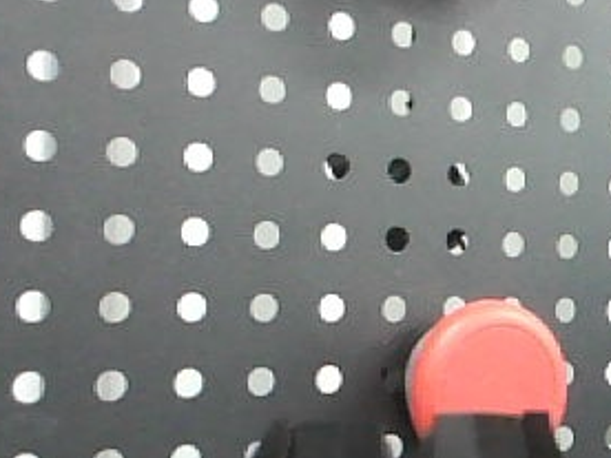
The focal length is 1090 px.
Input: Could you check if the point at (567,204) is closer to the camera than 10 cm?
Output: Nope
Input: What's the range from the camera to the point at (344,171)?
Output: ~24.7 cm
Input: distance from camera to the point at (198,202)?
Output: ~23.2 cm
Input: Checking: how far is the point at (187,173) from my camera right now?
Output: ~23.2 cm
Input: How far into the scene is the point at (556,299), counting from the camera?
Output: ~26.3 cm
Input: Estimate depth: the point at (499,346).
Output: ~23.3 cm
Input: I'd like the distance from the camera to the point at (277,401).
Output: ~23.7 cm
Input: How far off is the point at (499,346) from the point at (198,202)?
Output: ~7.1 cm
